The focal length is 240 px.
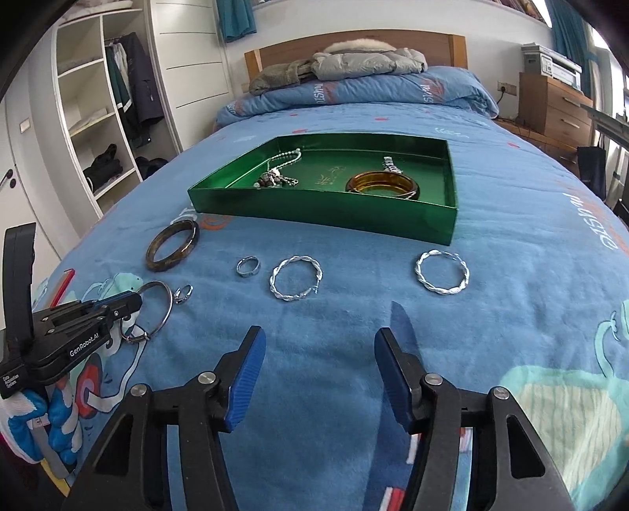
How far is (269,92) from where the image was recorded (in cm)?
105.1

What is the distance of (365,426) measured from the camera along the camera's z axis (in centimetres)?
9.8

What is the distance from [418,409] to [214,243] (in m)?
0.23

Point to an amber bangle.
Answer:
(383, 185)

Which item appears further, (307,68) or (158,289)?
(307,68)

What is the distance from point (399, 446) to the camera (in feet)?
0.29

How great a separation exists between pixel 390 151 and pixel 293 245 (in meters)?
0.25

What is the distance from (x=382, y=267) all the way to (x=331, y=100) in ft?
3.90

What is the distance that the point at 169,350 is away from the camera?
0.15 m

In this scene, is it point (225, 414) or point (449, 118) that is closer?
point (225, 414)

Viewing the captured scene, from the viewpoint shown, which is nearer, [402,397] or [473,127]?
[402,397]

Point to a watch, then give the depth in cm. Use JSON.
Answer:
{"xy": [391, 165], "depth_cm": 27.8}

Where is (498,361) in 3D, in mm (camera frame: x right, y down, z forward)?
(102, 53, 104)

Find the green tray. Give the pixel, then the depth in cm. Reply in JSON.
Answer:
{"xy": [315, 212], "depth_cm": 21.0}

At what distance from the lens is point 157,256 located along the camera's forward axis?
236 millimetres

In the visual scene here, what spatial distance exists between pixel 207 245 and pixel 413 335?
20.5 cm

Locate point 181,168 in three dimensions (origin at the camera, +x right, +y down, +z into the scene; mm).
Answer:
(-379, -274, 544)

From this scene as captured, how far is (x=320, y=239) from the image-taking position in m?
0.20

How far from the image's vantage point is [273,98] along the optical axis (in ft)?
3.48

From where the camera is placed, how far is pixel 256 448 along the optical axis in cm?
9.7
